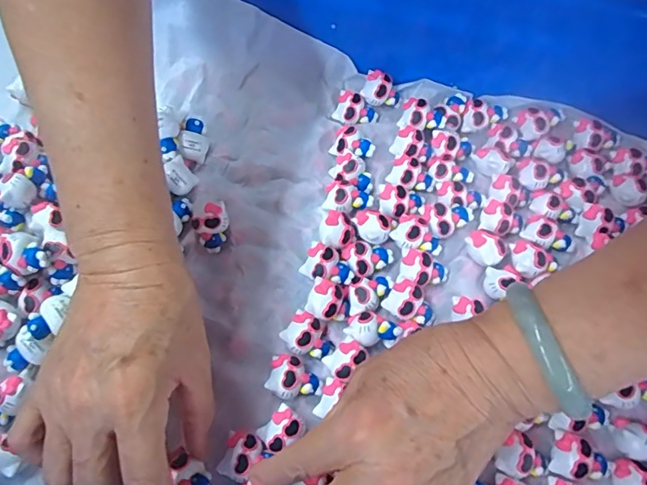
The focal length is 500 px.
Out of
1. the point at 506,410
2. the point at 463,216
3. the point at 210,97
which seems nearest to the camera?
the point at 506,410

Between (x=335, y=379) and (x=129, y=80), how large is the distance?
20.6cm

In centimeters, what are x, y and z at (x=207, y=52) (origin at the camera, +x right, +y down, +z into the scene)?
(-9.4, -15.3, 39.5)

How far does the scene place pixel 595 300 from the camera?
0.221 meters

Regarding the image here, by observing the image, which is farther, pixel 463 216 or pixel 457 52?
pixel 457 52

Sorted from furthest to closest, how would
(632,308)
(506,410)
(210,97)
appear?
(210,97) > (506,410) > (632,308)

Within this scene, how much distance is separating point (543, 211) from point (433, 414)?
0.694ft

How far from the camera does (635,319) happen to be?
0.214 meters

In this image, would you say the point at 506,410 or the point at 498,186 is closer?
the point at 506,410

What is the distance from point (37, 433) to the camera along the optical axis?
23.8cm

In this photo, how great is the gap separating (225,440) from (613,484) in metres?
0.232

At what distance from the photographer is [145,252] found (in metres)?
0.241

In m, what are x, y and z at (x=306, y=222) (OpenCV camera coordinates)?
(-0.013, -0.014, 0.363)

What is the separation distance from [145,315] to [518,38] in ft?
1.313

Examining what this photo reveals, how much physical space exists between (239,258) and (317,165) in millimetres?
98

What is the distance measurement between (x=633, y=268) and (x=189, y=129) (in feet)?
0.944

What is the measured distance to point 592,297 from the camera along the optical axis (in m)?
0.222

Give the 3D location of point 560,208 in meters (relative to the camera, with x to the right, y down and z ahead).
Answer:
(0.171, -0.024, 0.373)

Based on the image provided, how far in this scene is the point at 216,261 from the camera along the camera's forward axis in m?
0.346

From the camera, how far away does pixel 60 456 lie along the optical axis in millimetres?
226

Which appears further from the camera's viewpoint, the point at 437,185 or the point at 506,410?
the point at 437,185

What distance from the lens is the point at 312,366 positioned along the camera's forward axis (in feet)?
1.061

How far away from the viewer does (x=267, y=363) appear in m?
0.320
